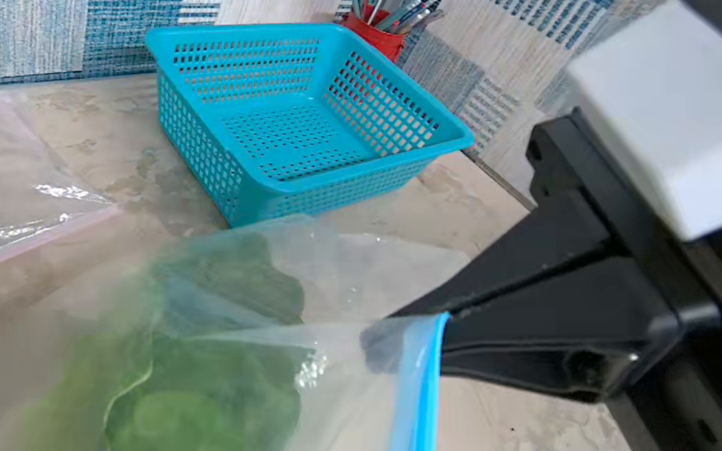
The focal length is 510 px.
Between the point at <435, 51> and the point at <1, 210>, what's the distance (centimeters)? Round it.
about 77 centimeters
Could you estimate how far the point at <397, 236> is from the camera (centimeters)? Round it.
about 66 centimeters
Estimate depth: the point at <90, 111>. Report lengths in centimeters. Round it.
about 53 centimeters
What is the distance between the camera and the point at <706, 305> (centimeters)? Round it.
about 16 centimeters
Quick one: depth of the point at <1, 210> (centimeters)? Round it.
about 31 centimeters
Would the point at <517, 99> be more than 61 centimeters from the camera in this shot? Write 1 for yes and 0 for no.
1
